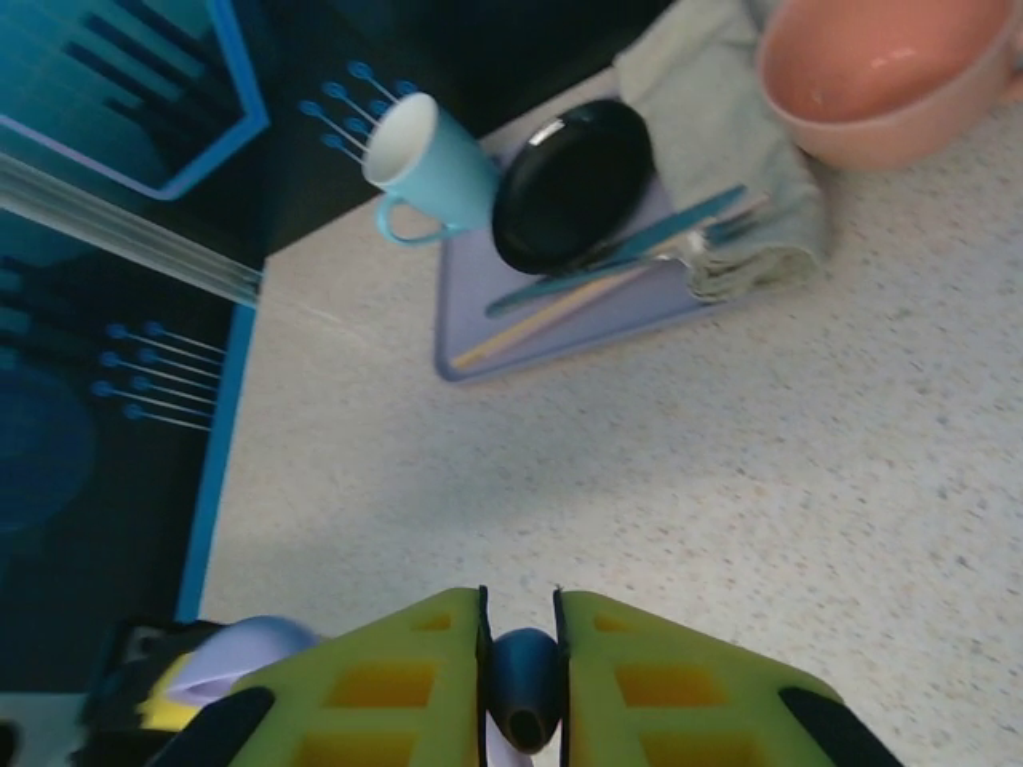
| the pale blue mug width (real) | 96 millimetres |
| width of the black dish in scene | 147 millimetres |
| closer to viewer the lilac tray vs the black dish | the lilac tray |
| the pale blue mug @ (x=427, y=166) → the black dish @ (x=577, y=179) length | 119 millimetres |
